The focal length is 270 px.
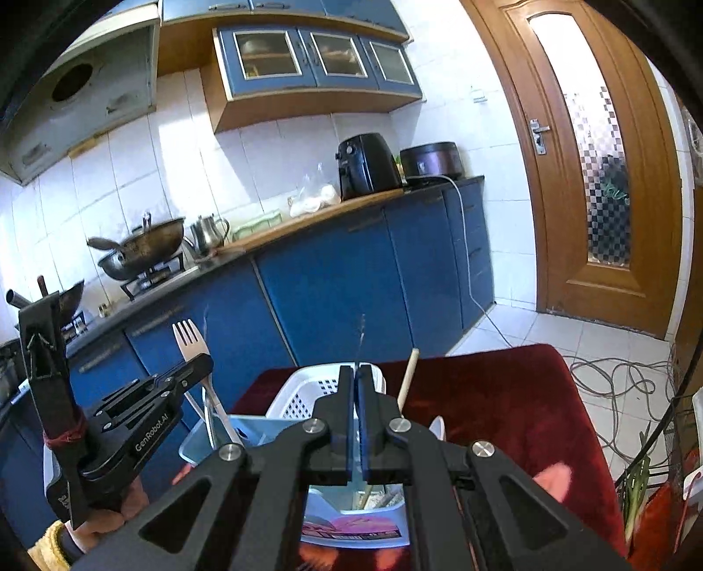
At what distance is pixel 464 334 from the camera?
134.7cm

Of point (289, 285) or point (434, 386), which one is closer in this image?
point (434, 386)

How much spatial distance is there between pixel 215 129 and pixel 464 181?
1.157 meters

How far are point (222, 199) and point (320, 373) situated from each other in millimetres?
985

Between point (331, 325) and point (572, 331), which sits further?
point (572, 331)

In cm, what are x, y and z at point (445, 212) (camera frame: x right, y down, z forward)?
(40.8, -40.2, 108.2)

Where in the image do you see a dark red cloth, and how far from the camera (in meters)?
(505, 395), 0.305 meters

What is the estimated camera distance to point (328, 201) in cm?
99.3

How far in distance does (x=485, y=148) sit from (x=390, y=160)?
567 mm

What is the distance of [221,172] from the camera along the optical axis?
37.88 inches

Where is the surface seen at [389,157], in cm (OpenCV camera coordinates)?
(16.0, -64.2, 104.8)

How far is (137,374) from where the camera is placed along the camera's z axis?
489mm

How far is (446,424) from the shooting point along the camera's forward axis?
302mm

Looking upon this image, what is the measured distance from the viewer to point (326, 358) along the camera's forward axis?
0.829 meters

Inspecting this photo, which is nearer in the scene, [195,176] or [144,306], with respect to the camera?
[144,306]

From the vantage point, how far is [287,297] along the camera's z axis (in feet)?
2.352

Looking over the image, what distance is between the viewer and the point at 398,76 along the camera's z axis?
41.12 inches

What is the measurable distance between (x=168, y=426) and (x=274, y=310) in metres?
0.592

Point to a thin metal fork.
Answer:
[361, 338]
